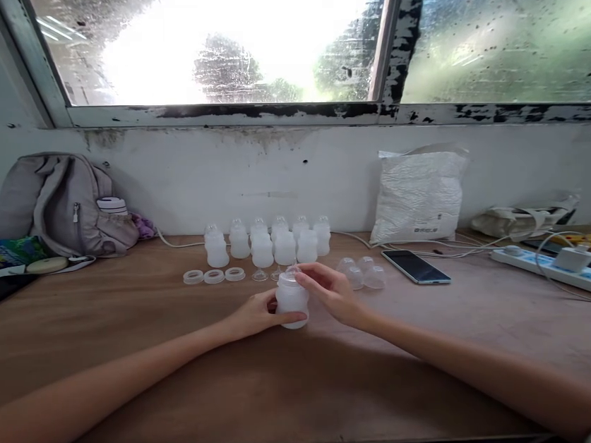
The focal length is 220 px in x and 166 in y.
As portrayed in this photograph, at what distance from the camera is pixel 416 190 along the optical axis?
2.031ft

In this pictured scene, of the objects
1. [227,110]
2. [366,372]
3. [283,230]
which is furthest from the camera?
[227,110]

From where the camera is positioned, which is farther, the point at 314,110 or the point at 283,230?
the point at 314,110

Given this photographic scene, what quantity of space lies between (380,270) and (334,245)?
0.780 feet

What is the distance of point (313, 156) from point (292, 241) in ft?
1.118

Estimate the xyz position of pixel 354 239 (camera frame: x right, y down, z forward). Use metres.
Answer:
(0.178, 0.074, 0.708)

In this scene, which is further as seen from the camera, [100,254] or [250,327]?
[100,254]

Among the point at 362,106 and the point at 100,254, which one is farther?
the point at 362,106

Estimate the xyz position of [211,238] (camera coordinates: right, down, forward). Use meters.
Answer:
(-0.194, 0.054, 0.490)

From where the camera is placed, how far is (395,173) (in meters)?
0.633

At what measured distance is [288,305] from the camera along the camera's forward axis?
31.7 cm

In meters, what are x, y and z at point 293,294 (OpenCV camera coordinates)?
(-0.004, 0.137, 0.312)

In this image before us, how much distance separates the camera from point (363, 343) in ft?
1.036

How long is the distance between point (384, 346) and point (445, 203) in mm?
502

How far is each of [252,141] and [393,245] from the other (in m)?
0.552

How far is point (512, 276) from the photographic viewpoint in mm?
527

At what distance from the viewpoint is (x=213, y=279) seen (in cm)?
46.0

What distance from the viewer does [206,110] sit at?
0.609m

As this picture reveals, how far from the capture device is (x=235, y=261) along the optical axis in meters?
0.544

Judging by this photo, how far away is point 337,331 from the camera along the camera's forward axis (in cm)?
33.7

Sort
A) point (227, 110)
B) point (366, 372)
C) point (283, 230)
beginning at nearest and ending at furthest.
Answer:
1. point (366, 372)
2. point (283, 230)
3. point (227, 110)

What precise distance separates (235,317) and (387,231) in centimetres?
51.6

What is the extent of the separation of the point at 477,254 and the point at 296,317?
569 mm
